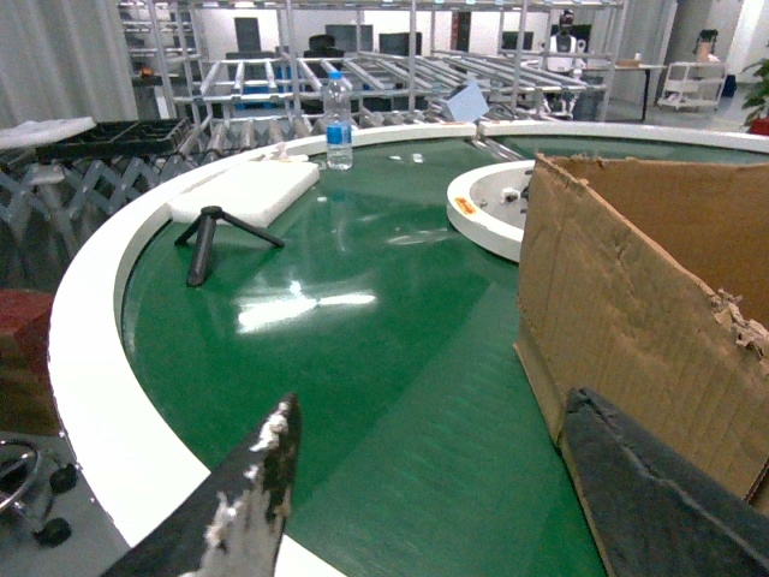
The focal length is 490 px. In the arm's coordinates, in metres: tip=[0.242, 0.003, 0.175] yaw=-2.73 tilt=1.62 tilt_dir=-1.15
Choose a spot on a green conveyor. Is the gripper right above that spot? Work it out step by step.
Green conveyor: at (359, 349)
Spot straight below the gripper: below the picture
Gap right in the picture: about -0.048 m
Gap up in the picture: about 0.355 m
Picture right, in the arm's axes = (cos(yaw), sin(yaw)) = (cos(-2.73), sin(-2.73)) = (-0.916, -0.400)
Picture up, in the arm's axes = (-sin(yaw), cos(yaw)) = (0.400, -0.916)
Move = gap right * picture right + gap up * picture up = -0.048 * (-0.916, -0.400) + 0.355 * (0.400, -0.916) = (0.186, -0.306) m
Target = tip + move = (0.242, 0.003) + (0.186, -0.306) = (0.428, -0.303) m
Distance to move = sqrt(0.186^2 + (-0.306)^2) = 0.358 m
Lined up (within 0.02 m)? 0.358 >= 0.02, so no
